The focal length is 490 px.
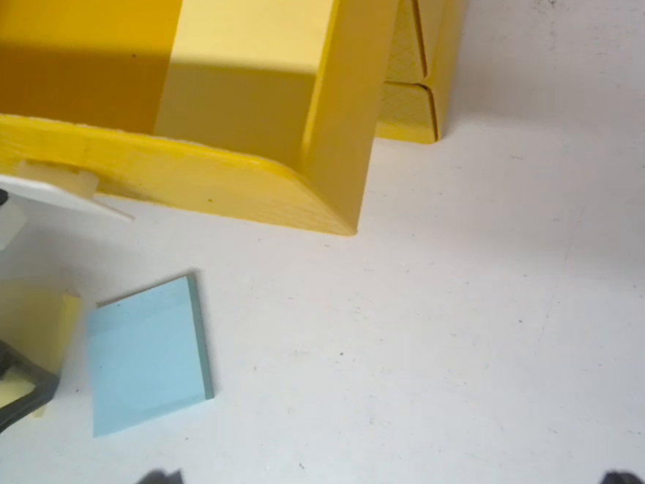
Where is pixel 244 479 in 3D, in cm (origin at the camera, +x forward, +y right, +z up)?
(31.0, -4.4, -13.2)

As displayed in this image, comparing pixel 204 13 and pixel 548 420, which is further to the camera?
pixel 548 420

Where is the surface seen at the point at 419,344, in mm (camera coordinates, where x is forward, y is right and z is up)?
(296, 61, -57)

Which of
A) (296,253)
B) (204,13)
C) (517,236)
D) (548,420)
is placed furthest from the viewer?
(296,253)

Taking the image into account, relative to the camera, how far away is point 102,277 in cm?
37.0

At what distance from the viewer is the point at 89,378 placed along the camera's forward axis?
1.161ft

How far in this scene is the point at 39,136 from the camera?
12.9cm

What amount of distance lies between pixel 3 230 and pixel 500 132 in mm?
318

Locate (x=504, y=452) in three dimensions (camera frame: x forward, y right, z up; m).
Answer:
(0.271, 0.103, -0.110)

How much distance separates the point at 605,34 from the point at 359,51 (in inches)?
10.07

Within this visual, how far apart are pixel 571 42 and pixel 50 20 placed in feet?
0.981

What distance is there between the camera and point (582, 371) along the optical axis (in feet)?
0.878

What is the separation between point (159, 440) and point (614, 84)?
1.184ft

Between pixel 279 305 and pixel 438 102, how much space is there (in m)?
0.156

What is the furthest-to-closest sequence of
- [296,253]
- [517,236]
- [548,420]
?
1. [296,253]
2. [517,236]
3. [548,420]

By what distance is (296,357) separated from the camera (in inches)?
12.47

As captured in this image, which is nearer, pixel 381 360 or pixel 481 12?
pixel 381 360

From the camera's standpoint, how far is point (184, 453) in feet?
1.062

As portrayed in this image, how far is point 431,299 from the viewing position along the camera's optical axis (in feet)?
0.985

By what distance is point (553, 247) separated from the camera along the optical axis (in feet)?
0.938

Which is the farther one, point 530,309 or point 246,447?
point 246,447

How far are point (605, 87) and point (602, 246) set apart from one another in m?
0.100

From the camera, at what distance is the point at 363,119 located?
0.494 feet
